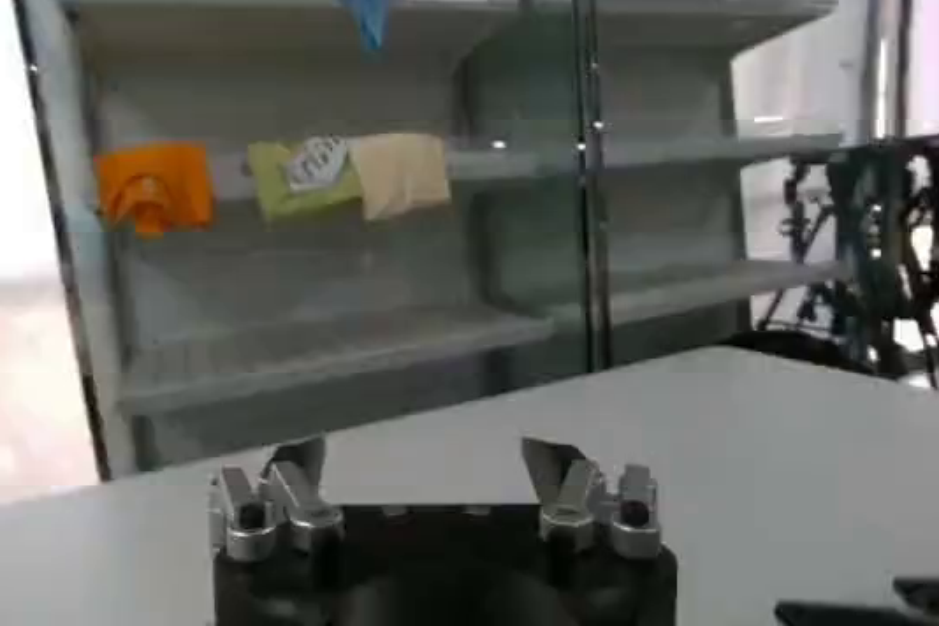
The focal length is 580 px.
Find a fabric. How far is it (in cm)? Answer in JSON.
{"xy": [155, 183], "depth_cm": 98.6}
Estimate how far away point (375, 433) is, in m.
0.580
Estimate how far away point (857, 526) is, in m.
0.349
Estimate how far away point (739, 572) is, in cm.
32.1
